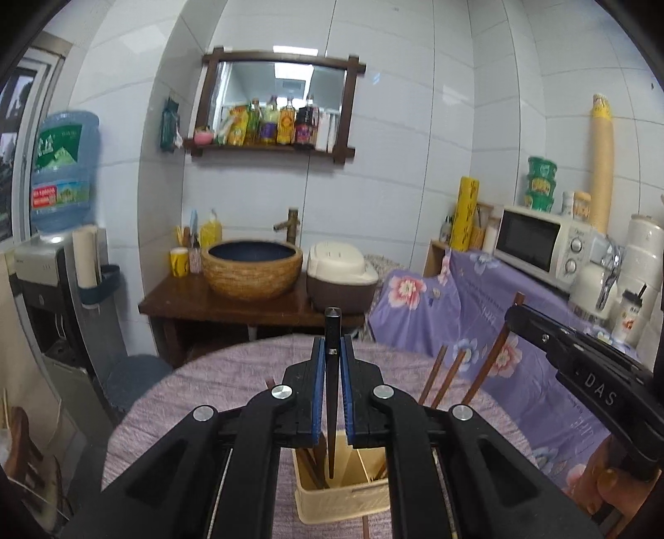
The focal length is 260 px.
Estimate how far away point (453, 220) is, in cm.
120.4
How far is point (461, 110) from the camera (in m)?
1.068
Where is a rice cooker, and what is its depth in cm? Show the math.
Pixel: (340, 279)
Opposite edges: (306, 274), (377, 281)
Span in pixels = sqrt((377 - 306)**2 + (281 - 274)**2) = 71 px
Real span ~ 22.1 cm
Depth = focal length * real span / span in pixels = 260 * 22.1 / 71 = 80.9 cm
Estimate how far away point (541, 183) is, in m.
0.713
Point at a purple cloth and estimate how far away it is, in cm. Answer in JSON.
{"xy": [457, 309], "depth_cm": 94.0}
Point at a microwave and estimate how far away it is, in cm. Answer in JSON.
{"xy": [550, 248], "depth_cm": 65.5}
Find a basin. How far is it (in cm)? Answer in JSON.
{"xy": [250, 270], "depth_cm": 75.1}
